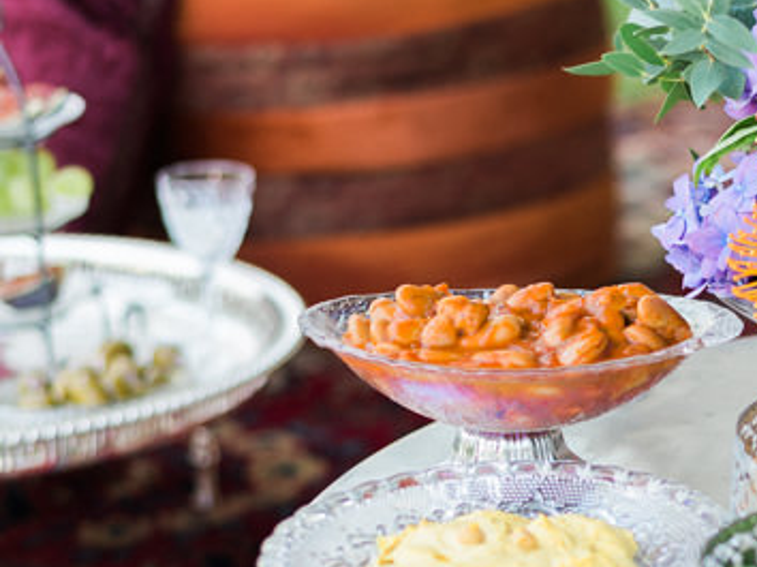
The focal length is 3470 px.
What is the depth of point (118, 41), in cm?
281.3
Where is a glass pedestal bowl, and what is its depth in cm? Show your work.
Location: (510, 394)
Edge pixels: (304, 334), (736, 334)
Apparent span = 736 - 304 = 432 px
Physical span ≈ 20.8 cm
Depth = focal length * physical span / apparent span = 3470 * 20.8 / 432 = 167.1 cm
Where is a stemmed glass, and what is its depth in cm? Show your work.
Location: (206, 208)
Edge pixels: (204, 159), (206, 300)
Apparent span = sqrt((206 - 204)^2 + (300 - 159)^2) = 141 px
Physical span ≈ 10.0 cm
Depth = focal length * physical span / apparent span = 3470 * 10.0 / 141 = 246.1 cm
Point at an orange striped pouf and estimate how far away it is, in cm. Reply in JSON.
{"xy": [392, 56], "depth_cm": 297.2}
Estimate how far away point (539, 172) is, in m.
3.117
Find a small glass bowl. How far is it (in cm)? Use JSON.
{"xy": [460, 491], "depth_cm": 165.9}
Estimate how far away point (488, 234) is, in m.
3.086
